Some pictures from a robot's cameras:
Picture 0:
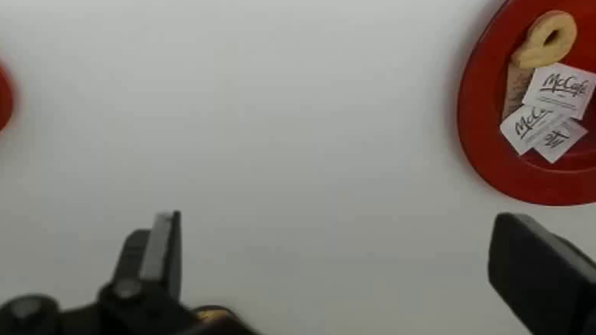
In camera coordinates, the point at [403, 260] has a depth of 63.0 cm.
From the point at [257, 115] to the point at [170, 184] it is 11.2 cm.
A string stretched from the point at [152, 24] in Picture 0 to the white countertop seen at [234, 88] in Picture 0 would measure 9.1 cm.
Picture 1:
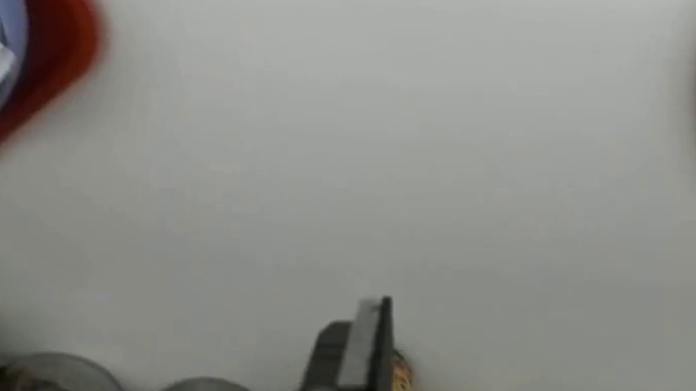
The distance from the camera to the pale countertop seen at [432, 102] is 51.1 cm.
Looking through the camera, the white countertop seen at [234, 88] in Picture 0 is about 50.1 cm away.
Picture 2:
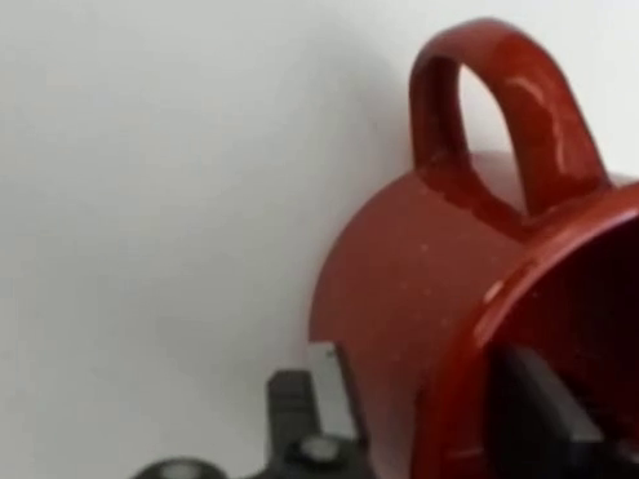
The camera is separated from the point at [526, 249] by 14.3 cm.
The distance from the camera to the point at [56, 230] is 20.1 cm.
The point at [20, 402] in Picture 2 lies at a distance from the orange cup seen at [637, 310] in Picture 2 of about 13.7 cm.
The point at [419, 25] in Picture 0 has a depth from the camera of 49.6 cm.
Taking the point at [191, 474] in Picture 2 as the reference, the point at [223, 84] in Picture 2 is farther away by 8.7 cm.
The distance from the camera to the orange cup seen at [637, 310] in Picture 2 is 21.1 cm.
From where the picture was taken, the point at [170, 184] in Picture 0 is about 54.3 cm away.
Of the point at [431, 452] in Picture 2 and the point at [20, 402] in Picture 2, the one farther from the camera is the point at [20, 402] in Picture 2.
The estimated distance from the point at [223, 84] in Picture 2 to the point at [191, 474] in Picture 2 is 10.7 cm.
